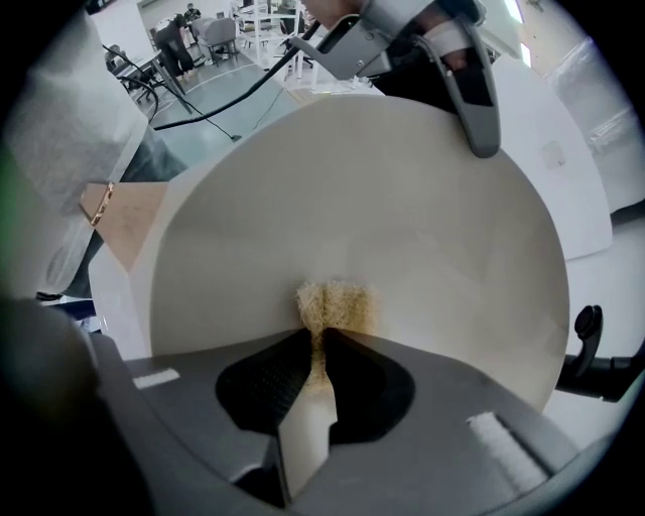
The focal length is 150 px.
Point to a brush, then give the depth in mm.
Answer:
[336,302], 116 mm

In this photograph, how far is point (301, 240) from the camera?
113 mm

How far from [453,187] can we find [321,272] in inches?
5.79

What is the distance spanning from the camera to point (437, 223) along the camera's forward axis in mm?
119

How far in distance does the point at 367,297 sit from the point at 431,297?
0.219 ft

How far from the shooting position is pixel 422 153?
0.10 metres

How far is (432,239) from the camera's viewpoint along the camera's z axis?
0.398 feet

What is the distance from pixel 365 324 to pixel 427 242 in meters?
0.09

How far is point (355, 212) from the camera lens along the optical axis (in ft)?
0.38

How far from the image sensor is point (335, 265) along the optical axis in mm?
117

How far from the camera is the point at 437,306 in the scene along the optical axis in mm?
119

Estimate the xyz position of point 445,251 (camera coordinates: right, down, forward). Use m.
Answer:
(0.122, -0.001, 0.122)

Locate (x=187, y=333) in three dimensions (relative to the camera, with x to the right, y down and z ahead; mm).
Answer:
(-115, 70, 97)

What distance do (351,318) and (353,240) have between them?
0.06m

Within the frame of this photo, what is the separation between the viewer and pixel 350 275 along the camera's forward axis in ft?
0.39
